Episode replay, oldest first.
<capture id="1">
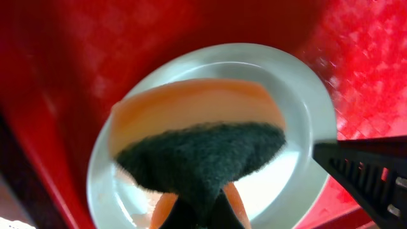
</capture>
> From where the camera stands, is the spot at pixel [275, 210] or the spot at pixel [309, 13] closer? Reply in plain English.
the spot at pixel [309, 13]
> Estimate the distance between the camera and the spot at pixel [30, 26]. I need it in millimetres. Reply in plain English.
About 103 mm from the camera.
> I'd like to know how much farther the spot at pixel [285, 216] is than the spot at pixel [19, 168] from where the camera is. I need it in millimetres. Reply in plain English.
My estimate is 78 mm.
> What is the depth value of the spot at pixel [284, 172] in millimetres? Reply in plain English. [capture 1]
The camera is 186 mm from the spot at pixel [284, 172].
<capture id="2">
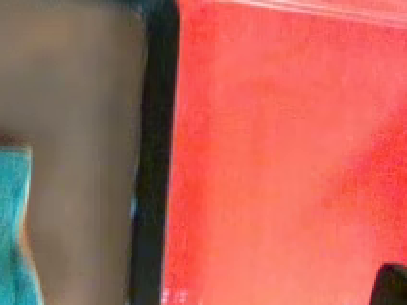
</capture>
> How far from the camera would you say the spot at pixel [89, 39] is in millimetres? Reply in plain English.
367 mm or so.
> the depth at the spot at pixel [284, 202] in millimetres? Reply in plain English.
It's 408 mm away.
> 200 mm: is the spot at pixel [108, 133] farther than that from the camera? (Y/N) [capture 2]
Y
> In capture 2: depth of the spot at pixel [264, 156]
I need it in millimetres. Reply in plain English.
About 405 mm from the camera.
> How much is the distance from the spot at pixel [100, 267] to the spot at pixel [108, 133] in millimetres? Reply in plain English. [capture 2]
My estimate is 77 mm.
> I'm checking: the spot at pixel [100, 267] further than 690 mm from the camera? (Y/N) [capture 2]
N
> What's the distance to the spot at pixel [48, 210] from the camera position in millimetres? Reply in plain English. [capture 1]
Its depth is about 135 mm.
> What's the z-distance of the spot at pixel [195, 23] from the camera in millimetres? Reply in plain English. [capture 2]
It's about 395 mm away.
